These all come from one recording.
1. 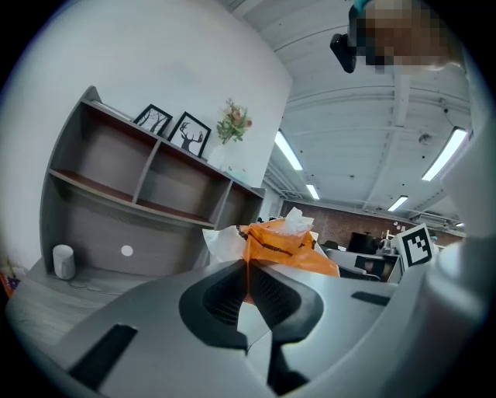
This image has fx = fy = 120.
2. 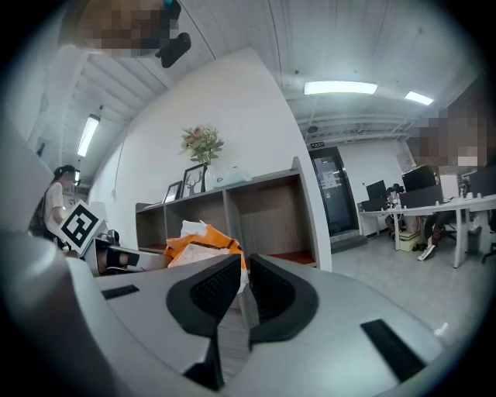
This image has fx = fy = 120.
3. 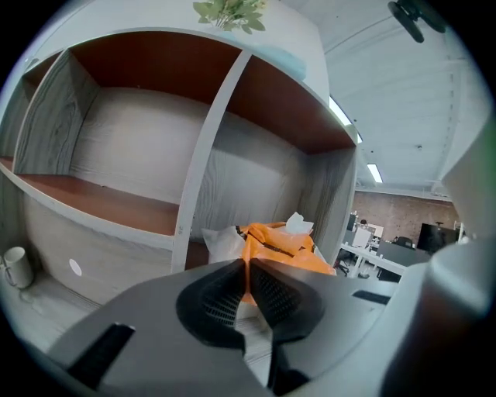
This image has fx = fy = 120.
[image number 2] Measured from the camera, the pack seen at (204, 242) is 0.14 m away.
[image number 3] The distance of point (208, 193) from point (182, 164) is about 0.07 m.
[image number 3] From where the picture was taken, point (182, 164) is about 0.19 m away.
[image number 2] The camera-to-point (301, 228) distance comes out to 0.43 m.
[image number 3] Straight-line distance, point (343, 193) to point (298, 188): 0.11 m.
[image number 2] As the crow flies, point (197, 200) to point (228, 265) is 0.44 m.
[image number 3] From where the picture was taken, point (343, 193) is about 0.20 m away.
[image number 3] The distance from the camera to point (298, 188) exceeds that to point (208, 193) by 0.08 m.
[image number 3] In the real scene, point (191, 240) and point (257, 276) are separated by 0.17 m, point to point.
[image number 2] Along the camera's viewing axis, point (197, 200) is 0.47 m out.
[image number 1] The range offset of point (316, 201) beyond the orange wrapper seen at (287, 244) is 4.94 m.
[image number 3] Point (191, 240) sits 0.21 m from the camera.
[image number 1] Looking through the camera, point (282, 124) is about 2.05 m away.
